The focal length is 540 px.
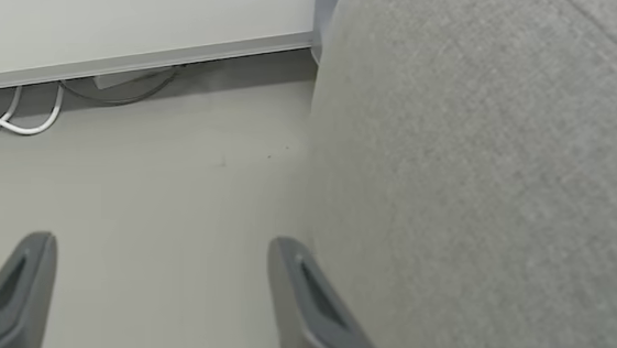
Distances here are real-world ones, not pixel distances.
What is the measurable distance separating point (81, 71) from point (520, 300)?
58.1 centimetres

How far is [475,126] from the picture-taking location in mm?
194

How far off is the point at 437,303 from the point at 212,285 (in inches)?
13.01

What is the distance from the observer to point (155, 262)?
1.666 feet

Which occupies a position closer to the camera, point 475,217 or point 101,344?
point 475,217

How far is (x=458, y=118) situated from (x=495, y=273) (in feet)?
0.186

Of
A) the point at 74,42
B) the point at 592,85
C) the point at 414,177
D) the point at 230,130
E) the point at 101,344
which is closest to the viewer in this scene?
the point at 592,85

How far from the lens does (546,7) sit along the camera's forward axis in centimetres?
19.1

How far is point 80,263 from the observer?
19.59 inches

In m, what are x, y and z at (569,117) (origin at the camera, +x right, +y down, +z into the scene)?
(0.068, -0.015, 0.167)

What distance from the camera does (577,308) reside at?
146 millimetres

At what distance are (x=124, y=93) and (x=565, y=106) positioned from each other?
61.2 cm

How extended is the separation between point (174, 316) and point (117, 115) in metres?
0.314

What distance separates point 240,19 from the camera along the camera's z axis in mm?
632

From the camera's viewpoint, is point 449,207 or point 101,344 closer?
point 449,207

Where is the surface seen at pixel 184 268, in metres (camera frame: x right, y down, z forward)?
(-0.119, 0.090, 0.508)

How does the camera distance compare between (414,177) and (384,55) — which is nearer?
(414,177)

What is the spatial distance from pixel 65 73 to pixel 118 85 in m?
0.094

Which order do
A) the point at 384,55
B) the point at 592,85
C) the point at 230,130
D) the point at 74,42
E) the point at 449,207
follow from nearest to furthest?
the point at 592,85, the point at 449,207, the point at 384,55, the point at 74,42, the point at 230,130

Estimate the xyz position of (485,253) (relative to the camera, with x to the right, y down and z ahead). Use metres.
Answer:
(0.051, 0.024, 0.177)

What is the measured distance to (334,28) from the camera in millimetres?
345

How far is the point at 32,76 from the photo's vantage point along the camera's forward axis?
0.599m

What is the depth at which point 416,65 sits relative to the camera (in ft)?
0.759
